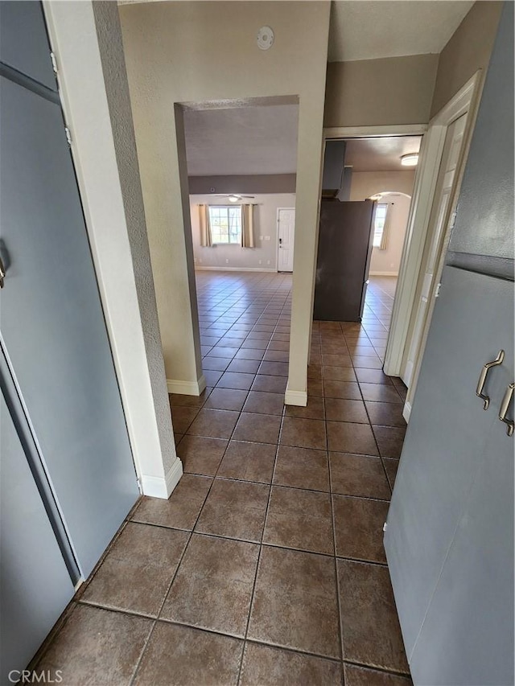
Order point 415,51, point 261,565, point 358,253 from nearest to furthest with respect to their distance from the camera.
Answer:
point 261,565 < point 415,51 < point 358,253

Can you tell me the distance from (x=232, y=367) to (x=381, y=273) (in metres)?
7.73

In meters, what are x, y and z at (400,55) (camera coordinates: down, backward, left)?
(-2.12, -2.16, -1.05)

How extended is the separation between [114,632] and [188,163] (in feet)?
25.3

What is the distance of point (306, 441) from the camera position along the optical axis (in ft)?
6.64

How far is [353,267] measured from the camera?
4.42 metres

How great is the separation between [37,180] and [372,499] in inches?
77.4

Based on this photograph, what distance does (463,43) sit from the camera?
175cm

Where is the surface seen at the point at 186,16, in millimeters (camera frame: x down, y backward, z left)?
(-1883, -1697, 410)

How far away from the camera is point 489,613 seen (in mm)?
570

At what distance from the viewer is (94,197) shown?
3.50 ft

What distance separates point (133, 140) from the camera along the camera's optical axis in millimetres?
1137

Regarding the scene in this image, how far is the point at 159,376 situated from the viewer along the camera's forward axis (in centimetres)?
145

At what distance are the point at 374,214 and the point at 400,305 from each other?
7.08 ft

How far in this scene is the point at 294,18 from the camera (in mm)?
1632

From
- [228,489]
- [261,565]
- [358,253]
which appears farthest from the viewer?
[358,253]

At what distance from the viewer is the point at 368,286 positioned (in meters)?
7.64

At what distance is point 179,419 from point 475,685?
6.47 feet

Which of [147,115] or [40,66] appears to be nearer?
[40,66]

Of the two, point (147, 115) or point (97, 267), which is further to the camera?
point (147, 115)

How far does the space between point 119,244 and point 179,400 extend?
1.67 m

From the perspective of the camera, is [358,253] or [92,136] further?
[358,253]

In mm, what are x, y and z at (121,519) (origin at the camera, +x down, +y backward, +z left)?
(853, -1426, 657)
